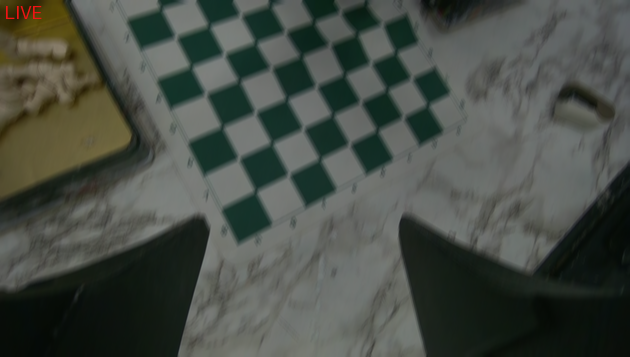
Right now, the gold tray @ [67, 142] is 27.1 cm from the gripper tips.
